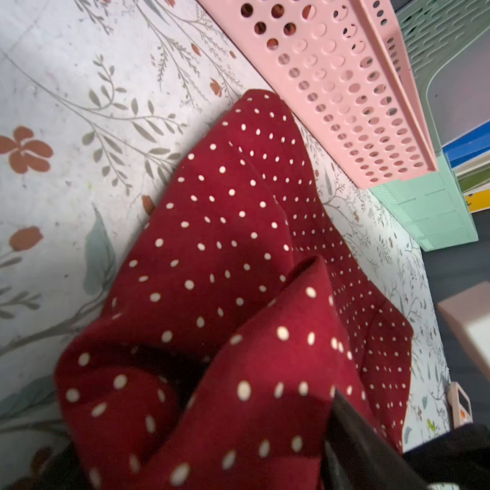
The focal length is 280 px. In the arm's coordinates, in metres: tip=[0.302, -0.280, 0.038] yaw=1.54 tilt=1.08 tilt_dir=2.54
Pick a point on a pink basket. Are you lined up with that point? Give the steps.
Pink basket: at (324, 50)
Spot straight below the gripper: (176, 393)
Error right in the picture ≈ 0.080 m
Error up in the picture ≈ 0.214 m
Picture right, in the arm's axes = (cos(yaw), sin(yaw)) = (cos(1.54), sin(1.54)) = (0.031, 1.000)
Picture up, in the arm's axes = (-sin(yaw), cos(yaw)) = (-1.000, 0.031)
Move = error right × picture right + error up × picture up = 0.080 × (0.031, 1.000) + 0.214 × (-1.000, 0.031) = (-0.212, 0.087) m
Target = tip + move = (0.302, -0.280) + (-0.212, 0.087) = (0.090, -0.193) m
Length of the move = √((-0.212)² + 0.087²) = 0.229 m
Lined up (within 0.02 m)? 0.229 ≥ 0.02, so no
